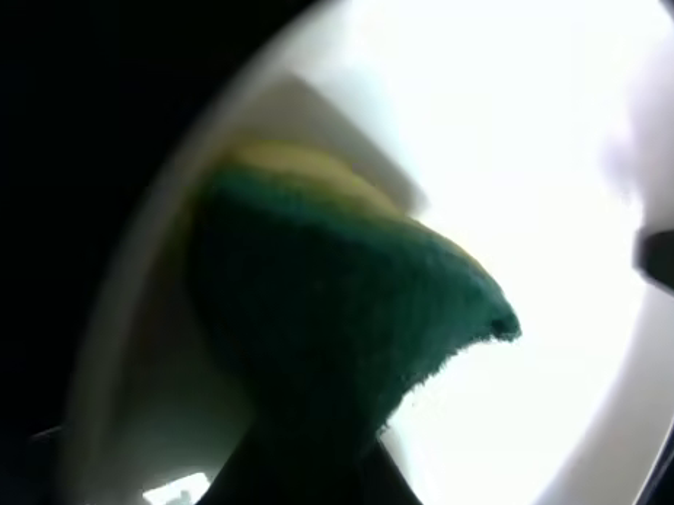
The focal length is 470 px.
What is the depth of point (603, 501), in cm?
17.6
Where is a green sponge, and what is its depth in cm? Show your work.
Position in the image: (342, 299)
Endpoints: (230, 158), (406, 392)
Size in the image = √((406 - 230)² + (392 - 158)²) = 293 px
True size ≈ 5.2 cm
Distance = focal length · true size / size in the image = 470 · 5.2 / 293 = 8.3 cm
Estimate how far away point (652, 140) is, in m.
0.134
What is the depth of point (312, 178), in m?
0.090
